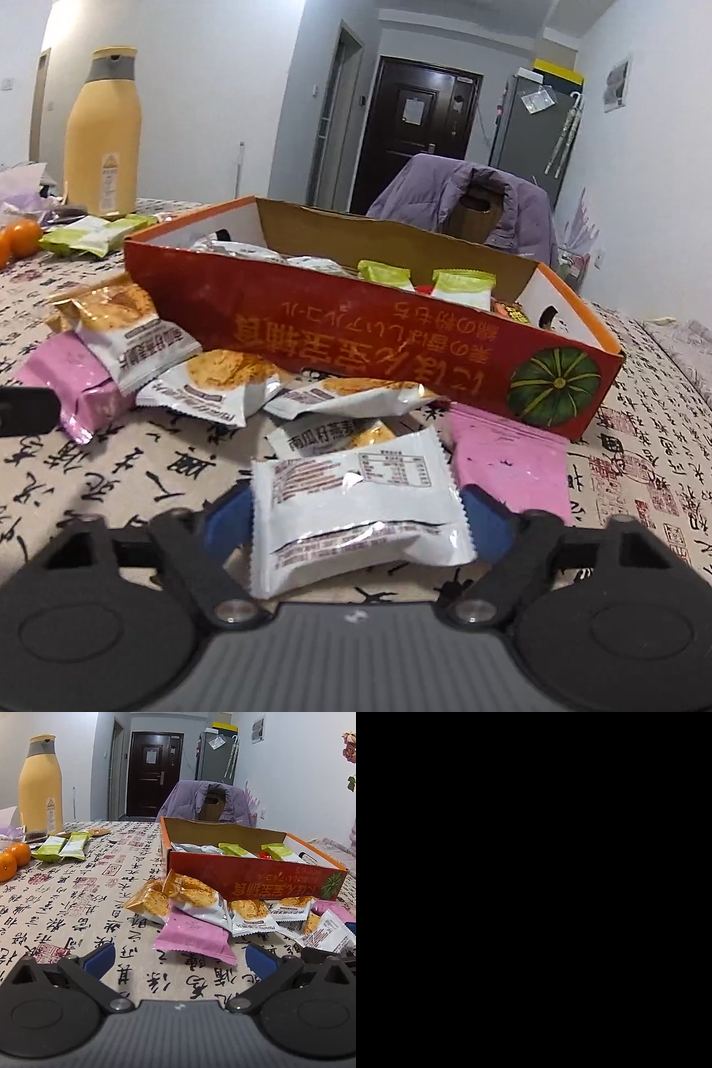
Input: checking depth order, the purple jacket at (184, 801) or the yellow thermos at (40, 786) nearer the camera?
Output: yellow thermos
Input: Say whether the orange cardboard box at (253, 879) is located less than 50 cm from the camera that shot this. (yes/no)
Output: Yes
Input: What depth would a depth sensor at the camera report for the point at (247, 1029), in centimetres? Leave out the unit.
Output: 4.6
